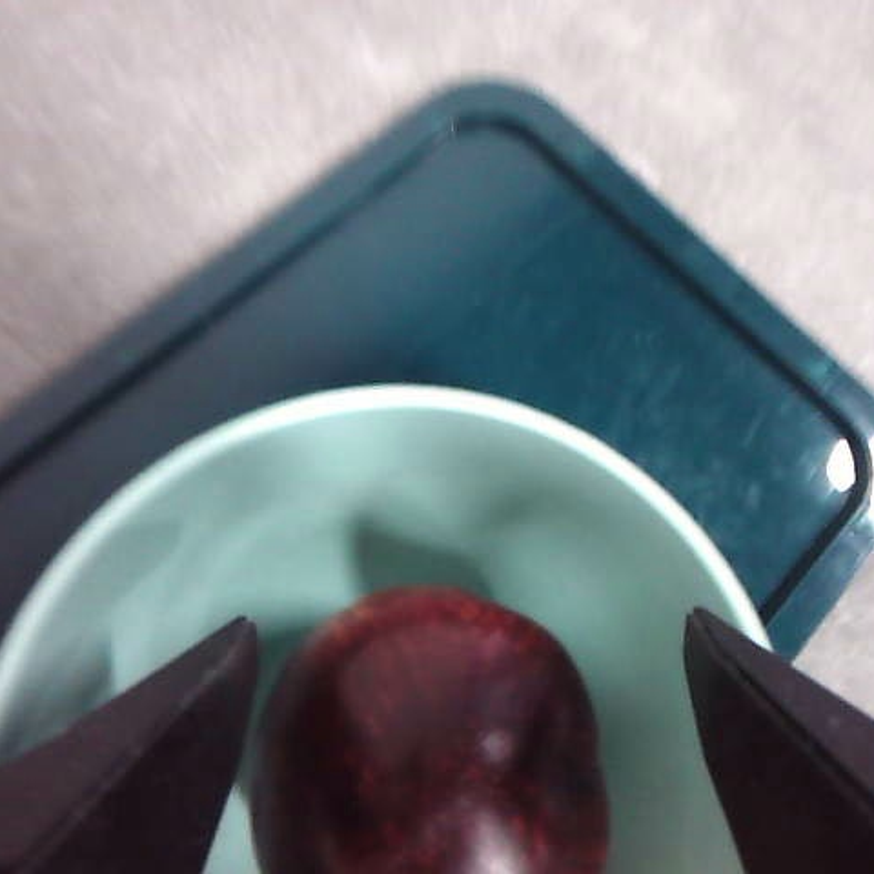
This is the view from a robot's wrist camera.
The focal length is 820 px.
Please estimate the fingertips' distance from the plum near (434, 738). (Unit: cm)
1.6 cm.
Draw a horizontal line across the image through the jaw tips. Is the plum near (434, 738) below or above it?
Below.
